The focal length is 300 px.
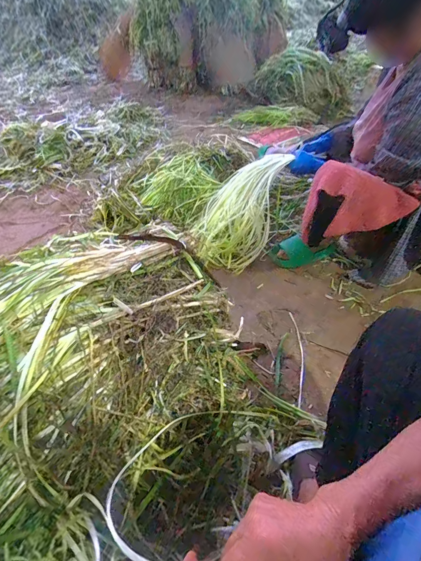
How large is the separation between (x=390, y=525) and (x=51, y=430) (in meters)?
0.47

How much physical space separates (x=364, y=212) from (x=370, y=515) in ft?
2.20

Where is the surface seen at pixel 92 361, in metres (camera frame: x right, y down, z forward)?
(-0.203, 0.138, 0.522)

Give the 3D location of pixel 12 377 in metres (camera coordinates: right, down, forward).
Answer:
(-0.311, 0.153, 0.479)

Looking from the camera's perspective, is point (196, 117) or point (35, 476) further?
point (196, 117)

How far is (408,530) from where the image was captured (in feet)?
0.88

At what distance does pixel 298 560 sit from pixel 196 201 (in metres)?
1.18

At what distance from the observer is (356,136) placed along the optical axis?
980 mm

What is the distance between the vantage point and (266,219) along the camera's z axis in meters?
1.14

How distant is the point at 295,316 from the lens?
953mm

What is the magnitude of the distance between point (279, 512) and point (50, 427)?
37.0 centimetres

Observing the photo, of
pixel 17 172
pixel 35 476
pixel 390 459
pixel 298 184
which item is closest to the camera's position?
pixel 390 459

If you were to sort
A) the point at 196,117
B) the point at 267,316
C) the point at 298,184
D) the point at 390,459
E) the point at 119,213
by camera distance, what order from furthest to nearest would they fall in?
the point at 196,117 → the point at 298,184 → the point at 119,213 → the point at 267,316 → the point at 390,459

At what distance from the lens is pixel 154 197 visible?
49.89 inches

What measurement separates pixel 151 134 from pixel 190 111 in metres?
0.78

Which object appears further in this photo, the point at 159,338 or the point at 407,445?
the point at 159,338

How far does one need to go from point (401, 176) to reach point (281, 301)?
19.58 inches

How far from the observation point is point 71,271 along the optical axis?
583 mm

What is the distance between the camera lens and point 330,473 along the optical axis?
564 mm

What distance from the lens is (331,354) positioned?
2.811ft

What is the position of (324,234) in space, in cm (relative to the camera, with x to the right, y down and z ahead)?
(33.5, -13.3, 89.0)

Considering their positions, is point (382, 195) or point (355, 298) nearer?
point (382, 195)

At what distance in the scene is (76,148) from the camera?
1745mm
